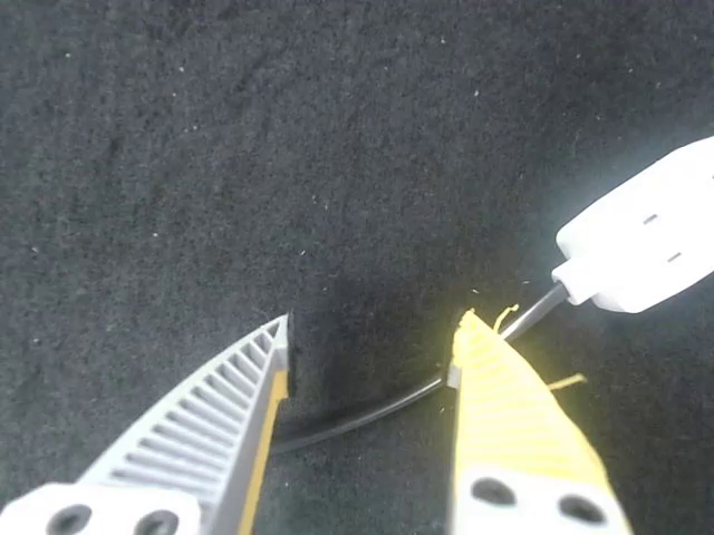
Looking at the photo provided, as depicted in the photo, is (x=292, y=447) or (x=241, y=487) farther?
(x=292, y=447)

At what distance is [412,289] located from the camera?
14.8 centimetres

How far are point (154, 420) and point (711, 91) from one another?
178 millimetres

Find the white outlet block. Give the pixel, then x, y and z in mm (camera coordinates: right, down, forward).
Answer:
(647, 240), at (79, -5, 133)

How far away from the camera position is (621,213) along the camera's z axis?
0.135m

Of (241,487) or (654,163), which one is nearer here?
(241,487)

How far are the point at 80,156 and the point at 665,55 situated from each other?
0.578ft

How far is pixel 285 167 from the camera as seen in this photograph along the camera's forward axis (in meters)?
0.147

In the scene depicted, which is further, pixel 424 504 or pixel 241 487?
pixel 424 504

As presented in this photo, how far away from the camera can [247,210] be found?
146mm

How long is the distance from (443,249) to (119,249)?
0.304ft

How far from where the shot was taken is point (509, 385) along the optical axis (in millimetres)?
99

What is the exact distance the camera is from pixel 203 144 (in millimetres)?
147

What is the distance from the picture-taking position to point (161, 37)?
0.483ft

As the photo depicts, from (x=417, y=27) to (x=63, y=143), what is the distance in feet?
0.356

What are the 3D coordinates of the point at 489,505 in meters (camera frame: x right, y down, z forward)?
(0.021, 0.035, 0.074)

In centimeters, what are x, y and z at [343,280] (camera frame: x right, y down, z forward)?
(0.0, 0.6, 14.7)

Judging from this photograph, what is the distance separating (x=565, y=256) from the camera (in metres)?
0.149

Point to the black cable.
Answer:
(369, 415)
